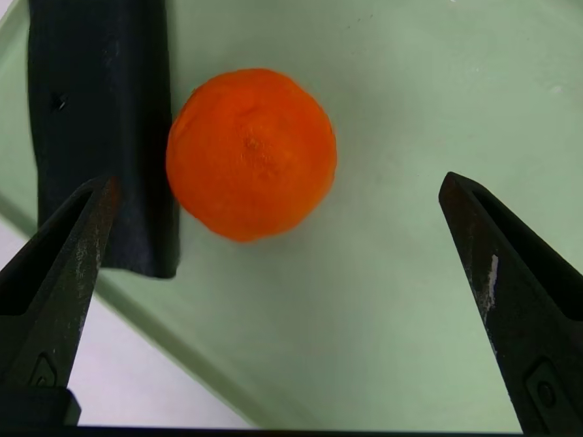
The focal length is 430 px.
Is the round orange dimpled fruit at <252, 139> too wide relative to a 4.7 centimeters gripper opening? Yes
Camera stays still; the green tray at <476, 67> moves. Right or left to be horizontally centred? Left
Which side of the green tray at <476, 67> is the round orange dimpled fruit at <252, 139> on in the image, left or right? Left
Hey, in this wrist-cam shot, is the round orange dimpled fruit at <252, 139> down or up from the green tray at <476, 67>? Down
